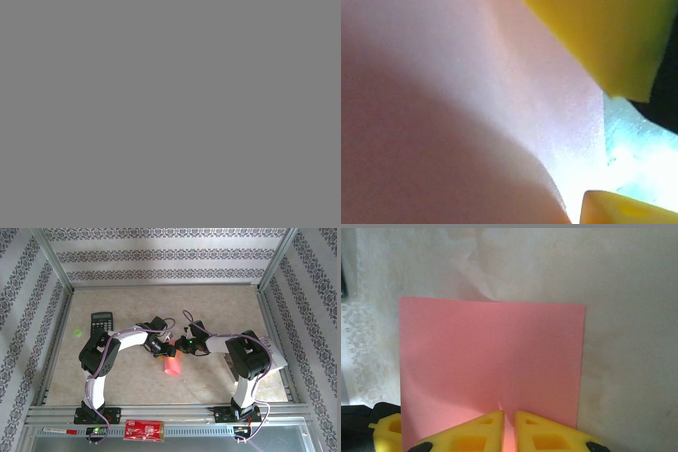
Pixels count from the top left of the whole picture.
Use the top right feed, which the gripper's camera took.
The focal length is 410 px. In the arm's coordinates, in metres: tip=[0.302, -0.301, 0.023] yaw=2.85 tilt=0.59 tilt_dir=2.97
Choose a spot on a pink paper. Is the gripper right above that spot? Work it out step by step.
Pink paper: at (357, 67)
Spot straight below the gripper: (479, 209)
Error right in the image ≈ -0.022 m
Error up in the image ≈ 0.039 m
Image right, in the arm's axes = (cos(yaw), sin(yaw)) = (cos(2.85), sin(2.85)) = (-0.958, 0.287)
Image up, in the arm's axes = (-sin(yaw), cos(yaw)) = (-0.287, -0.958)
Move = error right × image right + error up × image up = -0.022 × (-0.958, 0.287) + 0.039 × (-0.287, -0.958) = (0.010, -0.044) m
New position = tip + move = (0.302, -0.301) + (0.010, -0.044) = (0.312, -0.345) m
Distance to move = √(0.010² + (-0.044)²) = 0.045 m
Lined up (within 0.02 m)? 0.045 ≥ 0.02, so no
